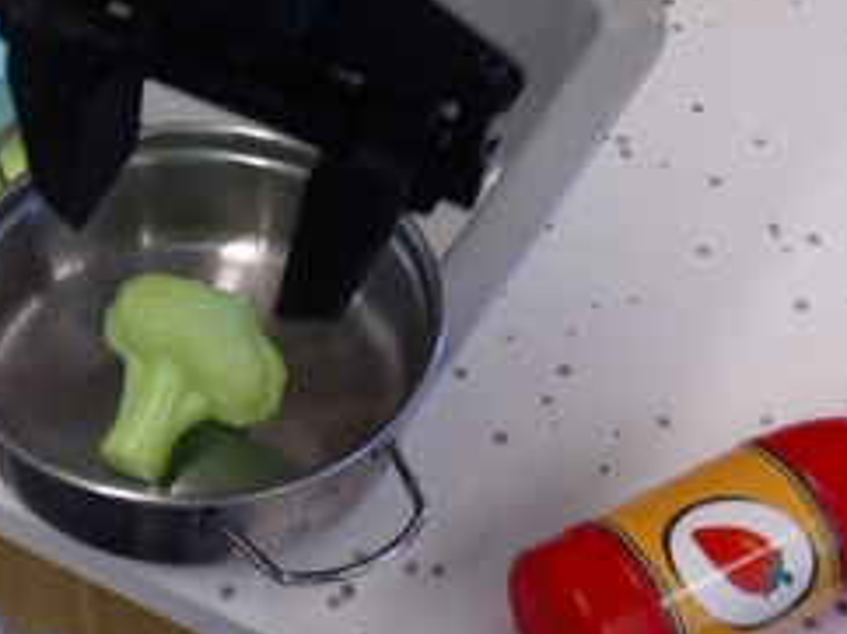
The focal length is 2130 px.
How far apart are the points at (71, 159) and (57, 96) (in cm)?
1.9
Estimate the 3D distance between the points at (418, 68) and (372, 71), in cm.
0.8
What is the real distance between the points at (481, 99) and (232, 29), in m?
0.043
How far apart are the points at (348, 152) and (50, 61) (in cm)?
5.6
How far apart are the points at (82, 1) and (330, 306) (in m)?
0.071
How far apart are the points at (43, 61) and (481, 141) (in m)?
0.078
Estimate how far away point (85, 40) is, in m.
0.374
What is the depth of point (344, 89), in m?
0.372
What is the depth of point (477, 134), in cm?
36.0
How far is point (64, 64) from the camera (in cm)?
37.3
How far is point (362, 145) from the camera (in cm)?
35.9
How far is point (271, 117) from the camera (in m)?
0.374
